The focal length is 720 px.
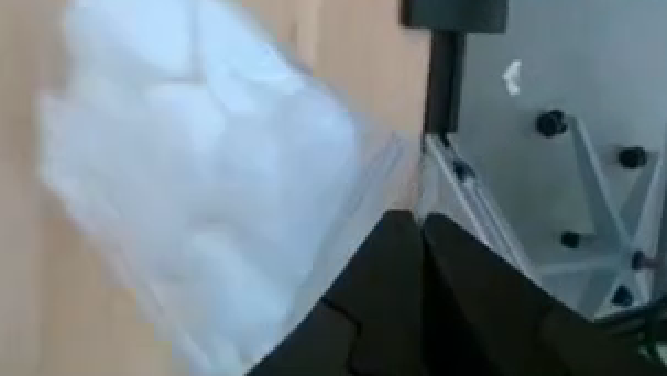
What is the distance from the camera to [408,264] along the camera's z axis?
8.7 centimetres

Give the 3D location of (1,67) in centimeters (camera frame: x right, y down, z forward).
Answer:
(-9.3, -3.4, 19.9)

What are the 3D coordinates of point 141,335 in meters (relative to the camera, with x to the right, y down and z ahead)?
(-0.063, 0.048, 0.243)

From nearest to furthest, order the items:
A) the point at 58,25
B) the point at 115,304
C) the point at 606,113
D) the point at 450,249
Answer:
the point at 450,249 < the point at 58,25 < the point at 115,304 < the point at 606,113

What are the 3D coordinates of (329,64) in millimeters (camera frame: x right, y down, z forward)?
(-2, -47, 269)

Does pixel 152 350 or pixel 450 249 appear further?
pixel 152 350

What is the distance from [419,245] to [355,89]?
19.2 centimetres

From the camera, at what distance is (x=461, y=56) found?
0.305 metres

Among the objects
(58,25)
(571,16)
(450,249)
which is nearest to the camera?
(450,249)

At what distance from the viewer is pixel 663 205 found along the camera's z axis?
2.091m

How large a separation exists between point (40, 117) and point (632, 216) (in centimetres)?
193.3

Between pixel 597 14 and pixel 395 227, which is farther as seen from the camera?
pixel 597 14

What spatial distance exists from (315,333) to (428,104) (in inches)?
9.46

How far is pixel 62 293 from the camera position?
223 millimetres

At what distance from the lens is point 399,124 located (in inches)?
11.66

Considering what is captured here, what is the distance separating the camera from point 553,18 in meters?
1.637

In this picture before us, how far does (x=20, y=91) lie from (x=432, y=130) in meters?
0.166

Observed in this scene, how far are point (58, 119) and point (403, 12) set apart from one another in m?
0.141

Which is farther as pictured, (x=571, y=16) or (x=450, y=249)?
(x=571, y=16)

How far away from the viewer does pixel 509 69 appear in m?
1.573

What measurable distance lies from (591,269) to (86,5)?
168.6cm

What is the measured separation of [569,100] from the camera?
173.1 cm

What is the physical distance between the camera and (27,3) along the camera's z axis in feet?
0.653
